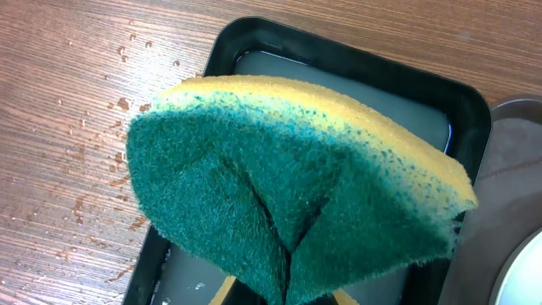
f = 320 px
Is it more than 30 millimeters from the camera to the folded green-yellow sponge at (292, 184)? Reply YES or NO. YES
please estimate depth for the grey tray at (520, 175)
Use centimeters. 23.4 centimeters
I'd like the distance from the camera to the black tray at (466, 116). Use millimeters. 217 millimeters
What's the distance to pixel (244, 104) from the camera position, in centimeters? 5.9 centimeters
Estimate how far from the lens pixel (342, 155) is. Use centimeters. 5.7 centimeters
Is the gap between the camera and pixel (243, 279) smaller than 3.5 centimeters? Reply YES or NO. NO
